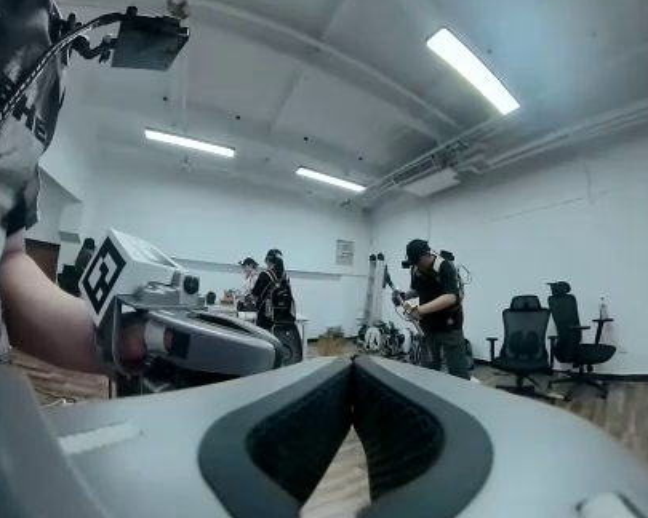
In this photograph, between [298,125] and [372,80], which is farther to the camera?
[298,125]

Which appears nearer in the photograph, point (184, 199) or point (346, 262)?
point (184, 199)

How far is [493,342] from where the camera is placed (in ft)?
6.511

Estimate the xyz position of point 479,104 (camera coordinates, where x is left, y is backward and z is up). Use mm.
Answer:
(-2083, -2497, 2103)

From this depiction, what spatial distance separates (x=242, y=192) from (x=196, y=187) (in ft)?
2.869

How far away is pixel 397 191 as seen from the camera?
498.3 centimetres

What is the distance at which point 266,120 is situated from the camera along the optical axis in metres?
3.267

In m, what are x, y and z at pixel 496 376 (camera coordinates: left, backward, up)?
(-2.165, -2.506, -1.574)

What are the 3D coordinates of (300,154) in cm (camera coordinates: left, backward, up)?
(41.6, -372.7, 169.7)

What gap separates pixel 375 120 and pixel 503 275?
9.619 ft

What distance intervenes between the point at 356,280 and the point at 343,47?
4.577 m

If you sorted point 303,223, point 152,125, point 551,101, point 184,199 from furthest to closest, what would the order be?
1. point 303,223
2. point 184,199
3. point 152,125
4. point 551,101

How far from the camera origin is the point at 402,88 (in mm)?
2345

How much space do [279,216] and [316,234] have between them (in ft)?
2.884

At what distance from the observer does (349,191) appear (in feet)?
16.602

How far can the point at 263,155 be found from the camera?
4045 millimetres

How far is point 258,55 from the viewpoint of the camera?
7.126 ft

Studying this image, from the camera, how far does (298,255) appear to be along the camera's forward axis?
5.042 m

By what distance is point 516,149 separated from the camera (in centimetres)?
222.0

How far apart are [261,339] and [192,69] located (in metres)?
3.537

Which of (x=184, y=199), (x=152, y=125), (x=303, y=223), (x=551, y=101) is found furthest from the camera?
(x=303, y=223)

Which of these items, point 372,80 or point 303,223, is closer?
point 372,80

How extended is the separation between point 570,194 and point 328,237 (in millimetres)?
4445
